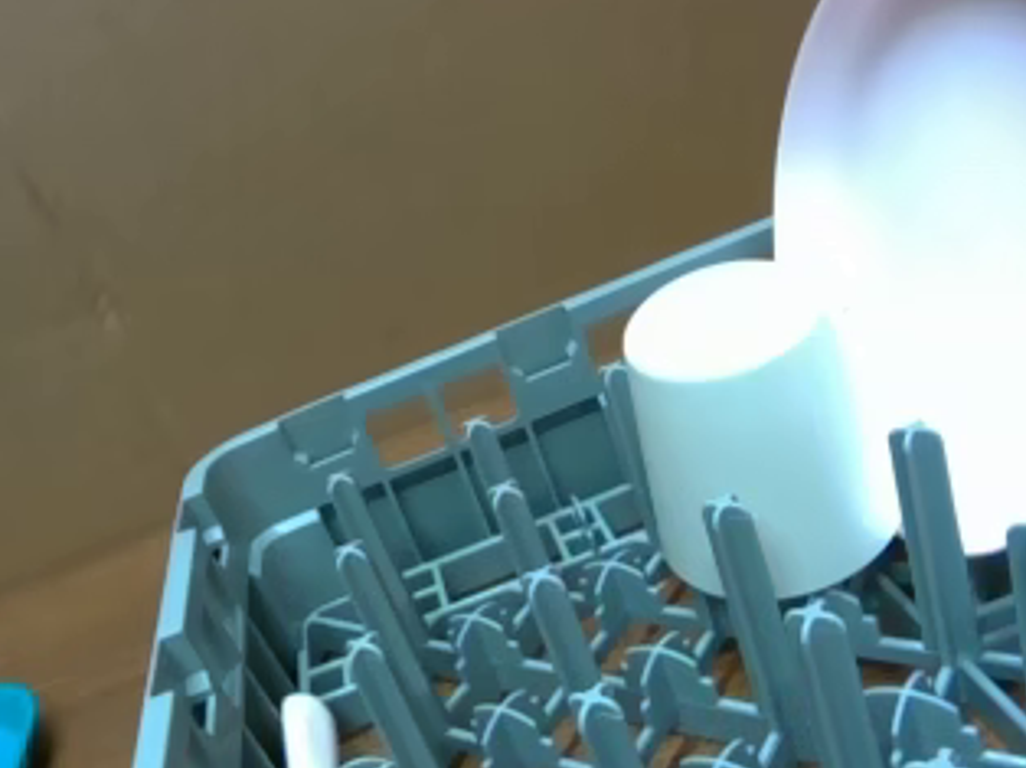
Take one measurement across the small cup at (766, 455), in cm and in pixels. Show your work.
Physical size ≈ 10.1 cm
Edges: (732, 262), (791, 593)
Size in pixels = √((791 - 732)² + (593 - 262)²) = 336 px
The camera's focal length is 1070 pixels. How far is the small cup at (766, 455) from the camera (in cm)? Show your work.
Depth = focal length · physical size / size in pixels = 1070 · 10.1 / 336 = 32.2 cm
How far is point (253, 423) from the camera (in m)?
0.62
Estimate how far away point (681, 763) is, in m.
0.33
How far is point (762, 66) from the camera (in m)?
0.55
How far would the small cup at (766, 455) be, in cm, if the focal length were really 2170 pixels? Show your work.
Depth = focal length · physical size / size in pixels = 2170 · 10.1 / 336 = 65.2 cm
